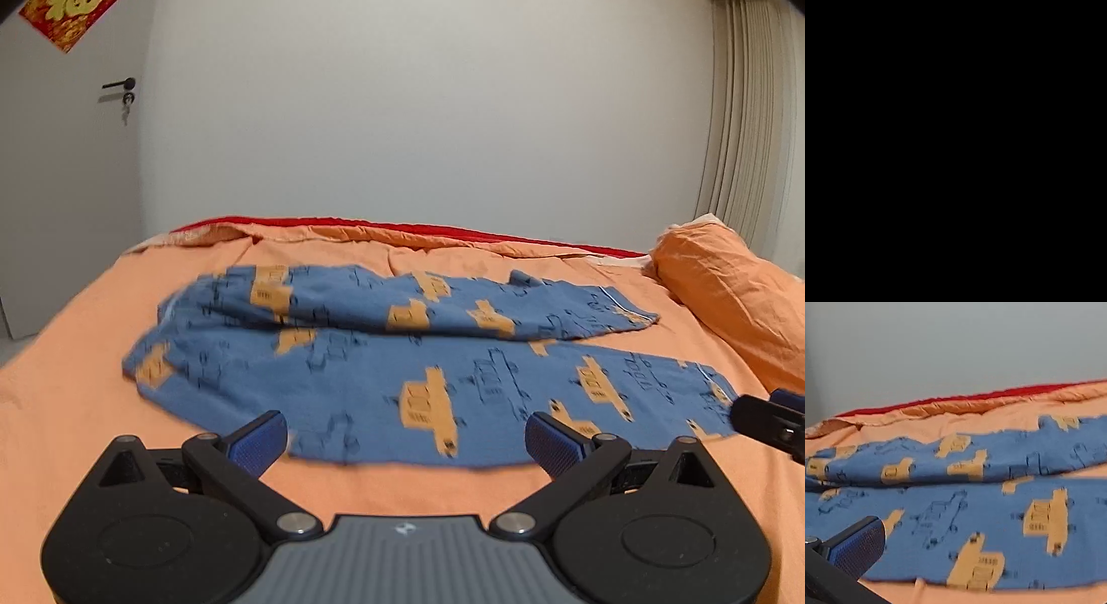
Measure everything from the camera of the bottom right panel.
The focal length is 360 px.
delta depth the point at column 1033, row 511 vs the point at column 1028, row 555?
5.3 cm
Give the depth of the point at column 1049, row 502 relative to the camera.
34.1 cm
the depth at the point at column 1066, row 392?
64.3 cm
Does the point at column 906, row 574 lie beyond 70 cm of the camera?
no
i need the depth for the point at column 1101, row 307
141.2 cm
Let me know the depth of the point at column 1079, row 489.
35.0 cm
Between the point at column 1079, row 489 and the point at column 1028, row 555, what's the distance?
10.9 cm
